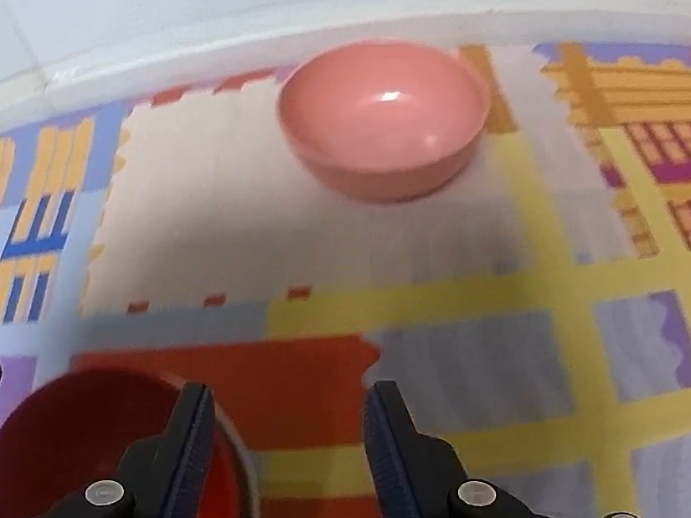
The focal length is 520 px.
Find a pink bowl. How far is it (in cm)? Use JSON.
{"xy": [380, 120], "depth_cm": 33.2}
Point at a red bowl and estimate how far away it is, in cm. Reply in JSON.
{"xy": [69, 434], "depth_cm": 21.3}
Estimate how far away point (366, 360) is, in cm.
25.6
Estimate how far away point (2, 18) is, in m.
0.352
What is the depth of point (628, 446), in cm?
19.9
